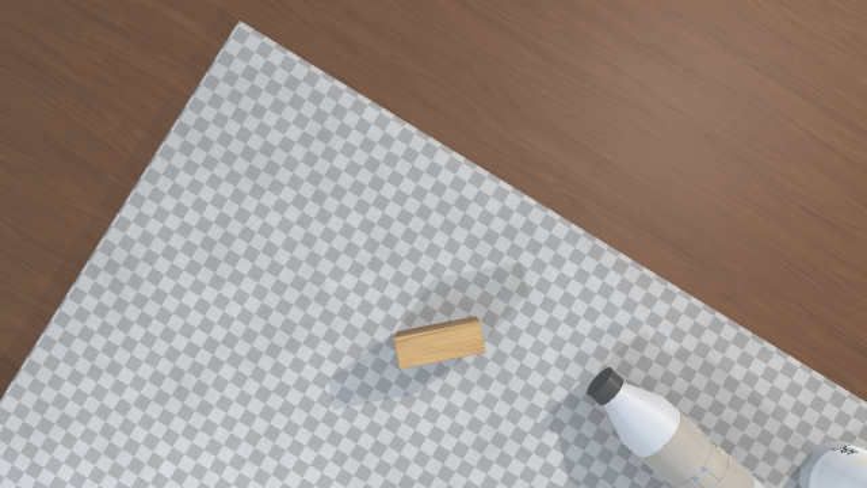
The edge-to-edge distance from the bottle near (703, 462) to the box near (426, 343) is 95 mm.
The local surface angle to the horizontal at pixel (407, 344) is 0°.
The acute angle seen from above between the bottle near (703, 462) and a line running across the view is 42°.
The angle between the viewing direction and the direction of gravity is 2°.
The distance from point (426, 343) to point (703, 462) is 241 mm.
